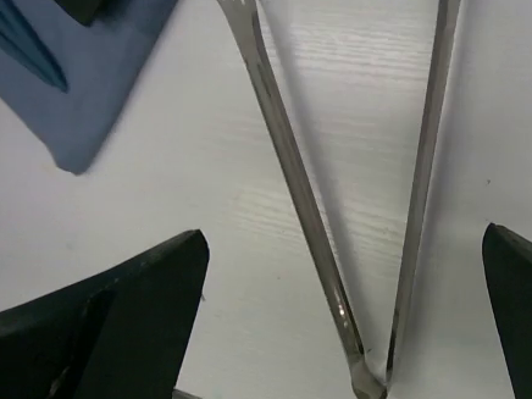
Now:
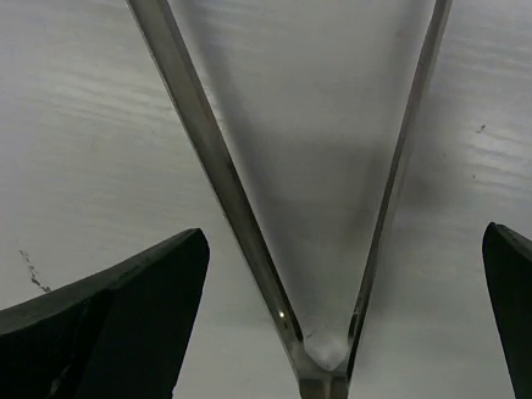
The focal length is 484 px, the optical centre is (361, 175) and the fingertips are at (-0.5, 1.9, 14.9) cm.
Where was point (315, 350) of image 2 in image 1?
[374, 364]
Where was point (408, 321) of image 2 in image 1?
[449, 341]
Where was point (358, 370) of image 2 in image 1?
[400, 375]
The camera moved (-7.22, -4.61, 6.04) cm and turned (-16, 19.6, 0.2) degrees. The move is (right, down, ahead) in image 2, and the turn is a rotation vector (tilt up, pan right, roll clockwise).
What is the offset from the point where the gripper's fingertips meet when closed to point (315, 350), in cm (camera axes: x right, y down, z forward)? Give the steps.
Same point in image 1: (374, 364)
Lens distortion: small
Without the rotation = (374, 364) rotated by (16, -19.6, -0.2) degrees = (207, 225)
Disparity in y = 225 − 350 = -125 px
Pixels from centre = 225 − 175 = 50 px
Depth = (focal length × move down − pixels from centre × move ahead) / disparity = (484 × (-4.61) − 50 × 6.04) / (-125) = (-2231.24 − 302) / (-125) = -2533.24 / (-125) = 20.3 cm
Right of the camera = (x − centre x) × depth / focal length = (315 − 361) × 20.3 / 484 = -1.9 cm
Down from the camera = (y − centre y) × depth / focal length = (350 − 175) × 20.3 / 484 = 7.3 cm
From the fingertips = (right, down, depth) − fingertips = (-1.9, 7.3, 20.3) − (-0.5, 1.9, 14.9) = (-1.4, 5.4, 5.4) cm
Is that point where the fingertips would close? no
